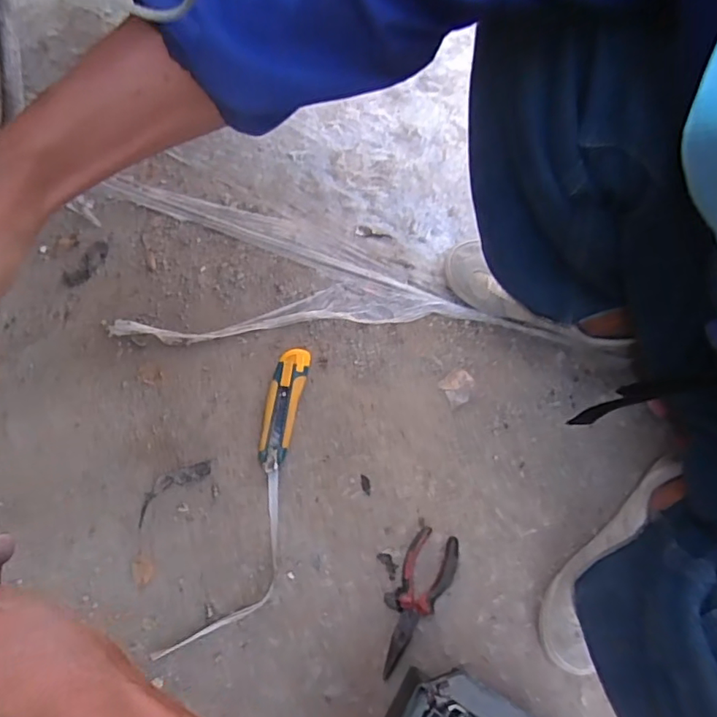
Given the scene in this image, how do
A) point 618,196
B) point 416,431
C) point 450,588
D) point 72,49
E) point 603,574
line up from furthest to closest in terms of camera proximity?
1. point 72,49
2. point 416,431
3. point 450,588
4. point 603,574
5. point 618,196

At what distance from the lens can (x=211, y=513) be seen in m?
0.622

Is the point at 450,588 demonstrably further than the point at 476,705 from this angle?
Yes

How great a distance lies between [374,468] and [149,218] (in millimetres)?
481

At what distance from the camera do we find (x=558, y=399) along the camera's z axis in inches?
26.33

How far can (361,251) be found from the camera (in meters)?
0.740

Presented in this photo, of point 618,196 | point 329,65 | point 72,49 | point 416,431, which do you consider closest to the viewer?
point 329,65

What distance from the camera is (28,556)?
600 mm

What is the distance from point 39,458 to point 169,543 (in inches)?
7.91

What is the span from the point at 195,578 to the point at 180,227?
472 mm

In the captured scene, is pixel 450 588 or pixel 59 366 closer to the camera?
pixel 450 588

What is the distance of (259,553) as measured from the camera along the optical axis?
0.602m

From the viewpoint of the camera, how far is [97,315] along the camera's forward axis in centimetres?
70.9

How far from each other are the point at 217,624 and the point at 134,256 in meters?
0.492

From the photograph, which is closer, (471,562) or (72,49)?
(471,562)

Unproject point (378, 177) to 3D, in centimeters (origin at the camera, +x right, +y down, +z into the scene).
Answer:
(2.9, -26.6, 77.1)

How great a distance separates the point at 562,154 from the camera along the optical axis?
0.329 meters

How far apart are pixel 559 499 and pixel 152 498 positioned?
484mm

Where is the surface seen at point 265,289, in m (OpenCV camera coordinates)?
(-0.127, -0.094, 0.716)

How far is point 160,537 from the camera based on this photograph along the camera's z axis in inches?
24.14

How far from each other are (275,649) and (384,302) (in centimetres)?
43.6

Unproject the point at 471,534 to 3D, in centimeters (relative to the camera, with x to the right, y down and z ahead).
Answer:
(13.1, 20.4, 61.1)

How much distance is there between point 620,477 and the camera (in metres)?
0.633
